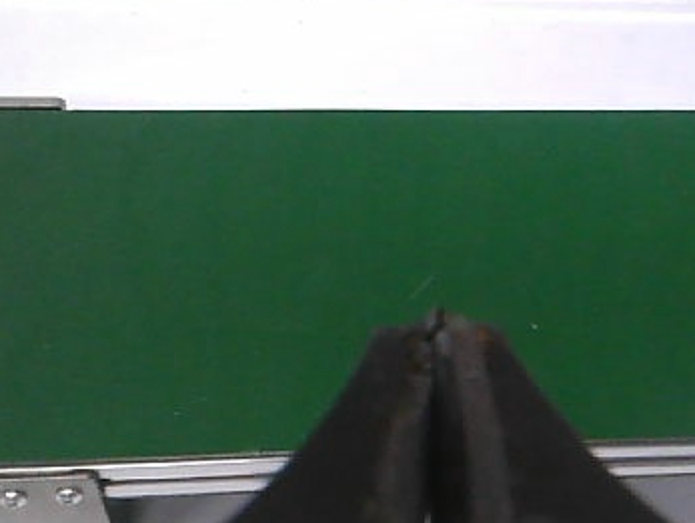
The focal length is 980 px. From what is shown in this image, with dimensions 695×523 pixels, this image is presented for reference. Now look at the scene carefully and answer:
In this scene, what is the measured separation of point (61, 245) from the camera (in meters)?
0.351

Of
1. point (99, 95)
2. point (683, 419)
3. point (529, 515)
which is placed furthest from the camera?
point (99, 95)

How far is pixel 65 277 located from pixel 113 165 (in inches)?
2.05

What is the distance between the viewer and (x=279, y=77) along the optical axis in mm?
503

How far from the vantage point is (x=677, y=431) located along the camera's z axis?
0.309m

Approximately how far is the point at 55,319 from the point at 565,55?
1.018ft

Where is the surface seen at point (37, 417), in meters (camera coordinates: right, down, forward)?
(-0.092, 0.046, 0.310)

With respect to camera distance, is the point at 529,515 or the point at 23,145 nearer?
the point at 529,515

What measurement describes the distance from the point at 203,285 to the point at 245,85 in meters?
0.185

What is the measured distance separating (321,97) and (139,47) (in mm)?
101

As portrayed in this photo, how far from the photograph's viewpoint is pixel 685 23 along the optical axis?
0.537 meters

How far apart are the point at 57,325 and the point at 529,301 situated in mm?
156

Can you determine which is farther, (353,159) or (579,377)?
(353,159)

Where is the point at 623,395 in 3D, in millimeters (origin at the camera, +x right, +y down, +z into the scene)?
(89, 43, 317)

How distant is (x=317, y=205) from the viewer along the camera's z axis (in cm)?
36.4

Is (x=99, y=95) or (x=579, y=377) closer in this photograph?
(x=579, y=377)

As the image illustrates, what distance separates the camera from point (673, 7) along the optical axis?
1.792 feet

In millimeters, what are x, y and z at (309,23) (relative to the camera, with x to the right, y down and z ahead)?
(-21, -130, 529)

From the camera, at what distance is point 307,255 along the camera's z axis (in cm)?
35.0

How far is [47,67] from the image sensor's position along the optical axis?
503mm

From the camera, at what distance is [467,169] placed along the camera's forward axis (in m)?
0.377

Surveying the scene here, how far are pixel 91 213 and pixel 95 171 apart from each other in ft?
0.066

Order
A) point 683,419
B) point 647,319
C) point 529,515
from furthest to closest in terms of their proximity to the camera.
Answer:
1. point 647,319
2. point 683,419
3. point 529,515
